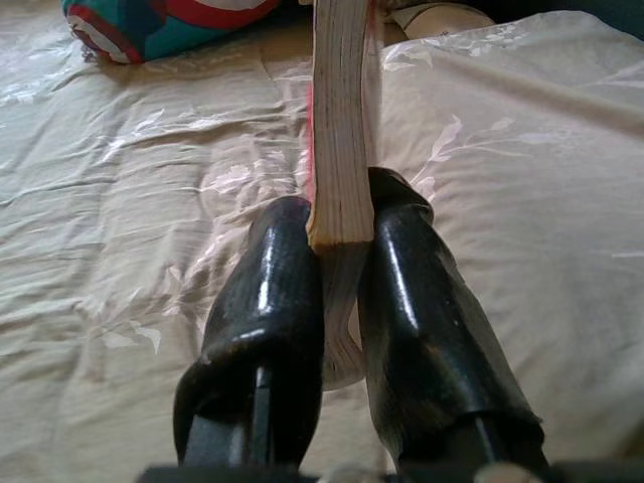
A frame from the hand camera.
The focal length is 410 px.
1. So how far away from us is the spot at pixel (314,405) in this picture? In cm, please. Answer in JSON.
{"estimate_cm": 7.4}
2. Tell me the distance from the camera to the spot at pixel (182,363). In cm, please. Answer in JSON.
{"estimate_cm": 41.0}
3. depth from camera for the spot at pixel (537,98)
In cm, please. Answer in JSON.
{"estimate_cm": 46.8}
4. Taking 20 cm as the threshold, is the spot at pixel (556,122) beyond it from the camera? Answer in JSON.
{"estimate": true}
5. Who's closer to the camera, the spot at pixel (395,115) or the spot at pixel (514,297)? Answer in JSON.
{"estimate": "spot at pixel (514,297)"}
